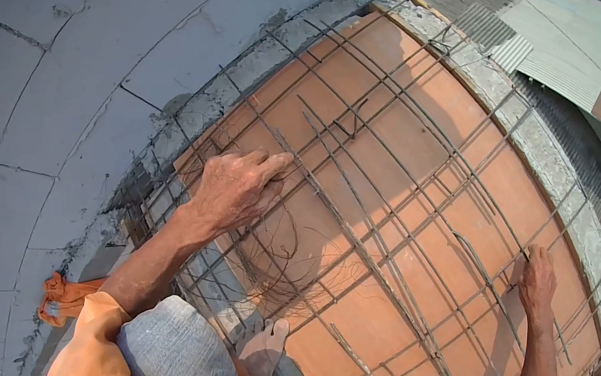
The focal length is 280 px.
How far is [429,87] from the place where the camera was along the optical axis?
0.523 meters

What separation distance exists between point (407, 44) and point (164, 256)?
63.1cm

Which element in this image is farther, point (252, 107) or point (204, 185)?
point (252, 107)

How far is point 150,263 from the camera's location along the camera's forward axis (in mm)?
270

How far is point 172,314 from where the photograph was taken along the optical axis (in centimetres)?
20.9

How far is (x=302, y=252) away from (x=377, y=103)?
12.98 inches

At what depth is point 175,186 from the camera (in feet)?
2.013

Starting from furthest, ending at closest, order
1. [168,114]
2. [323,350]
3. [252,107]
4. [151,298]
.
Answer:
[168,114]
[252,107]
[323,350]
[151,298]

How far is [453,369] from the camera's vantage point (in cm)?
39.7

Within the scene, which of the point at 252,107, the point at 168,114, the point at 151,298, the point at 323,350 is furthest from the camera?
the point at 168,114

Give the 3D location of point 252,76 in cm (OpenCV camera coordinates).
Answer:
(-11.9, -27.8, 63.8)

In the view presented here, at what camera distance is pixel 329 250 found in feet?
1.682

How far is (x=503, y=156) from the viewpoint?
458mm

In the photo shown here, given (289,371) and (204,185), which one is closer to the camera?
(204,185)

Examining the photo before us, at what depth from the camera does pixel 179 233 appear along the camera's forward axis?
0.281 meters

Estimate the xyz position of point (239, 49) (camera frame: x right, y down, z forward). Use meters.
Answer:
(-0.155, -0.354, 0.624)

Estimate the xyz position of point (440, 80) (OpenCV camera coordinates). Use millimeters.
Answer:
(303, -241, 515)

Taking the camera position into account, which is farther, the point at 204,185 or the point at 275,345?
the point at 275,345

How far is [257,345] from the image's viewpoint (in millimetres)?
480

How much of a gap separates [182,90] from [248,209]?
1.568ft

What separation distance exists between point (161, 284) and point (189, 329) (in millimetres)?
108

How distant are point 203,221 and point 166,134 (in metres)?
0.493

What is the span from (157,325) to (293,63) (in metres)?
0.596
